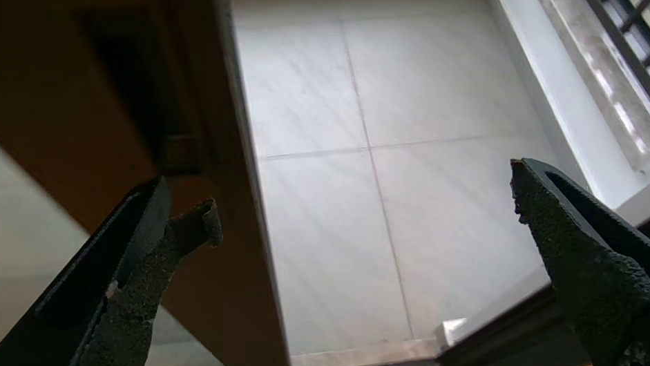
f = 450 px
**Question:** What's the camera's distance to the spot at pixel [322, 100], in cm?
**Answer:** Approximately 154.4cm.

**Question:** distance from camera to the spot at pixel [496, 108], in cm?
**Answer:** Approximately 160.1cm.

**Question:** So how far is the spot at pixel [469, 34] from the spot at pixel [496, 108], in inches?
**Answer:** Approximately 14.1in.

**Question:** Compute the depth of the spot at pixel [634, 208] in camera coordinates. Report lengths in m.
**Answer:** Approximately 0.492m.

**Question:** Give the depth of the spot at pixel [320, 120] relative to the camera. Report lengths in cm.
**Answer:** Approximately 150.2cm.

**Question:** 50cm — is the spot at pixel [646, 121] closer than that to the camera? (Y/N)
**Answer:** N.

